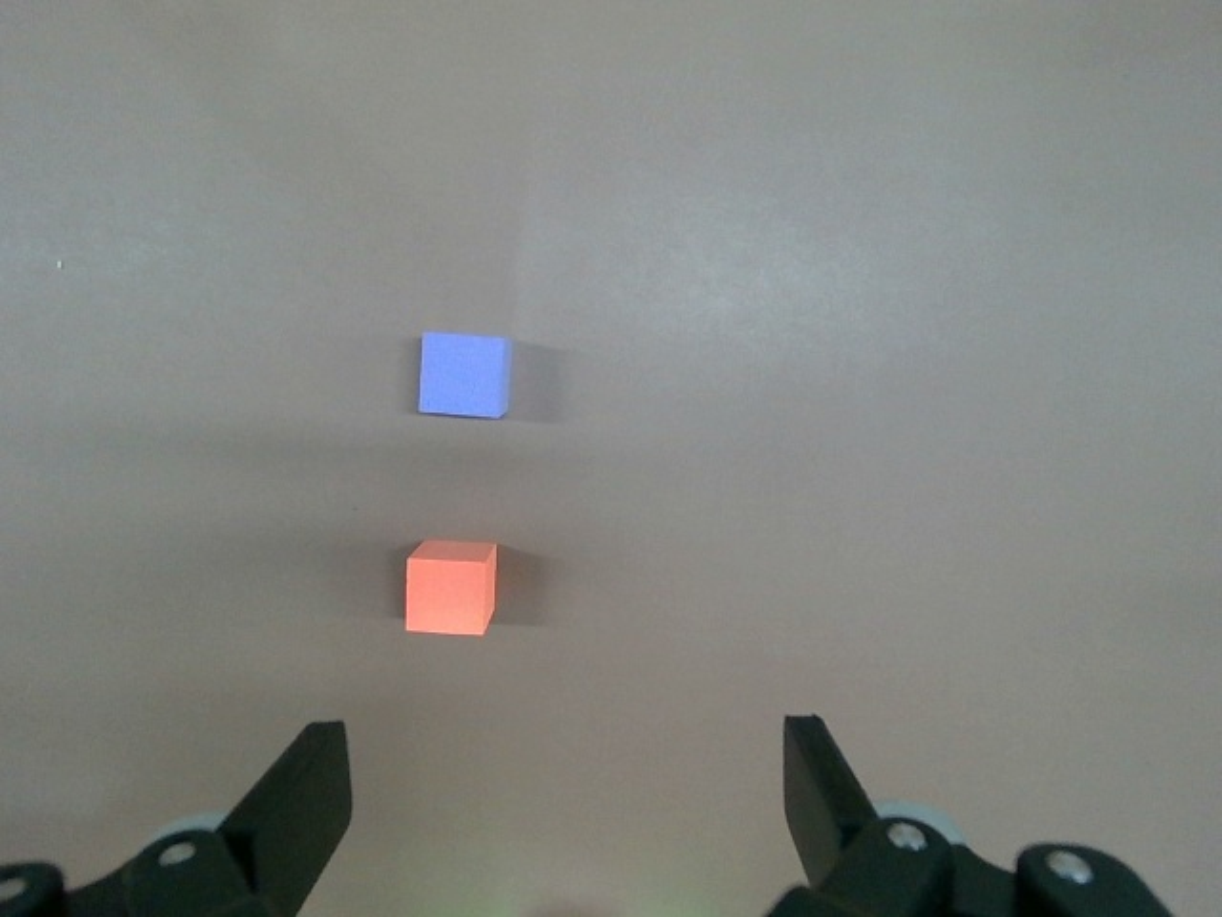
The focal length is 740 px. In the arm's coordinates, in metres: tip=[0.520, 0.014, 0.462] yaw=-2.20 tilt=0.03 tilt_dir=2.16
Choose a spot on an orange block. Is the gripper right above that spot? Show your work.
Orange block: at (449, 587)
Spot straight below the gripper: (602, 454)
Error right in the picture ≈ -0.122 m
Error up in the picture ≈ -0.096 m
Picture right, in the arm's axes = (cos(yaw), sin(yaw)) = (cos(-2.20), sin(-2.20)) = (-0.589, -0.808)
Picture up, in the arm's axes = (-sin(yaw), cos(yaw)) = (0.808, -0.589)
Move = error right × picture right + error up × picture up = -0.122 × (-0.589, -0.808) + (-0.096) × (0.808, -0.589) = (-0.006, 0.155) m
Target = tip + move = (0.520, 0.014) + (-0.006, 0.155) = (0.514, 0.169) m
Distance to move = √((-0.006)² + 0.155²) = 0.155 m
Lined up (within 0.02 m)? 0.155 ≥ 0.02, so no
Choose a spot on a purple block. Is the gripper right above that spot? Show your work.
Purple block: at (463, 375)
Spot straight below the gripper: (602, 454)
Error right in the picture ≈ -0.102 m
Error up in the picture ≈ 0.069 m
Picture right, in the arm's axes = (cos(yaw), sin(yaw)) = (cos(-2.20), sin(-2.20)) = (-0.589, -0.808)
Picture up, in the arm's axes = (-sin(yaw), cos(yaw)) = (0.808, -0.589)
Move = error right × picture right + error up × picture up = -0.102 × (-0.589, -0.808) + 0.069 × (0.808, -0.589) = (0.116, 0.042) m
Target = tip + move = (0.520, 0.014) + (0.116, 0.042) = (0.636, 0.056) m
Distance to move = √(0.116² + 0.042²) = 0.123 m
Lined up (within 0.02 m)? 0.123 ≥ 0.02, so no
